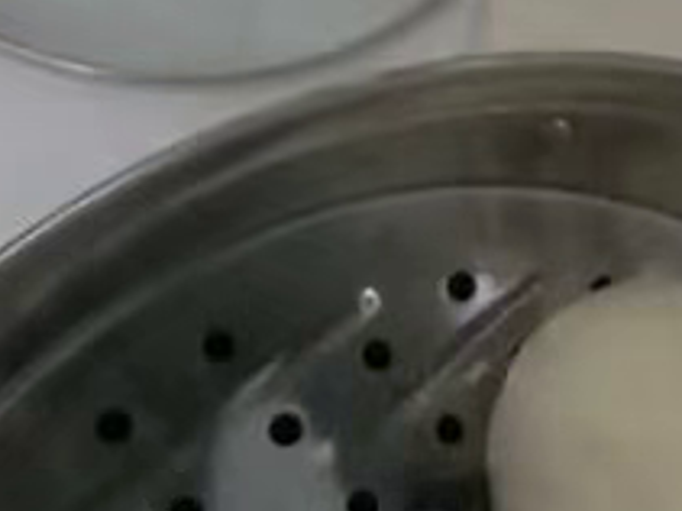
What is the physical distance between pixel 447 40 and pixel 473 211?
0.589 ft

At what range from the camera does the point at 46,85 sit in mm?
392

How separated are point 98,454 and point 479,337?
3.23 inches

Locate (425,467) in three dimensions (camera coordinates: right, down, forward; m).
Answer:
(0.019, 0.047, 0.238)

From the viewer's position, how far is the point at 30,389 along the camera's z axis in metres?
0.229

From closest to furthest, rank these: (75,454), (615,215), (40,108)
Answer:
(75,454), (615,215), (40,108)

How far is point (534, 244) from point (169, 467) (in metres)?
0.093

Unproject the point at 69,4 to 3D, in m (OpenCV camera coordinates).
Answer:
(-0.088, -0.085, 0.397)

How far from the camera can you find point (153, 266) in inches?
8.98

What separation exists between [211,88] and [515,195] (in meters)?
0.175

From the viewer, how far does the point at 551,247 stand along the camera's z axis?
251 millimetres

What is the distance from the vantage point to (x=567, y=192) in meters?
0.250

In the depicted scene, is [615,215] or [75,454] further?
[615,215]

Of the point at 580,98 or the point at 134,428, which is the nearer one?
the point at 580,98

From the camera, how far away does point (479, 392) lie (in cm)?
24.3

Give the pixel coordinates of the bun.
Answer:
[660, 412]

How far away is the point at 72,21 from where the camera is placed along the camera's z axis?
39.6cm

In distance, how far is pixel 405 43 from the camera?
16.16 inches
